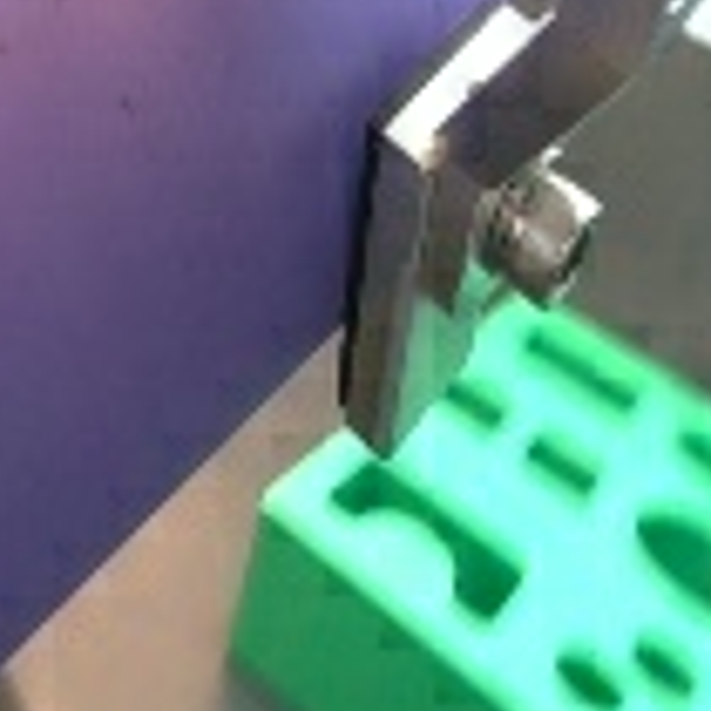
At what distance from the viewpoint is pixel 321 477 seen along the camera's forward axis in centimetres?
35.6

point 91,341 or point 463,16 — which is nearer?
point 91,341

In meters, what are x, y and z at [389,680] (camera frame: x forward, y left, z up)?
(0.326, -0.010, -0.075)

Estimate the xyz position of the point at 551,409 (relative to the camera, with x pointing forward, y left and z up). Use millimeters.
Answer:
(446, -78, -17)

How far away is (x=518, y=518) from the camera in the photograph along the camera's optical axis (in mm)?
379

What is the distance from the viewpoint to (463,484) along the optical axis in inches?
15.11

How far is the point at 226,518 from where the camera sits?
41.2cm

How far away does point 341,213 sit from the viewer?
129 mm

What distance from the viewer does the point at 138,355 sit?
111mm

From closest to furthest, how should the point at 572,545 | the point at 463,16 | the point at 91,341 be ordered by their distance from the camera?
1. the point at 91,341
2. the point at 463,16
3. the point at 572,545

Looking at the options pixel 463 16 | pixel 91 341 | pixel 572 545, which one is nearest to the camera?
pixel 91 341

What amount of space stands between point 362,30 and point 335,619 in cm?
22.2

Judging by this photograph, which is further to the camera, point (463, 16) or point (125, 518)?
point (463, 16)

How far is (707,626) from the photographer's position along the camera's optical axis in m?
0.369

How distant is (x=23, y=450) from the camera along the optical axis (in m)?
0.102

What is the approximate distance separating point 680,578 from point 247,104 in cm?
34.6

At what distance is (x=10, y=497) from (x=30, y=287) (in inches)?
0.63

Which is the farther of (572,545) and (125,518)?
(572,545)

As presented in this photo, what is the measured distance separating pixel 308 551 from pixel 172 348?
0.730ft

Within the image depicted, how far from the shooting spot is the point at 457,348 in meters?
0.141

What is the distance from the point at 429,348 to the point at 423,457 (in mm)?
254

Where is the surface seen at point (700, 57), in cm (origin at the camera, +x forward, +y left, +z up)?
(56.2, -16.9, 11.0)

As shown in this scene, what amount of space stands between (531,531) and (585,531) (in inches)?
0.93
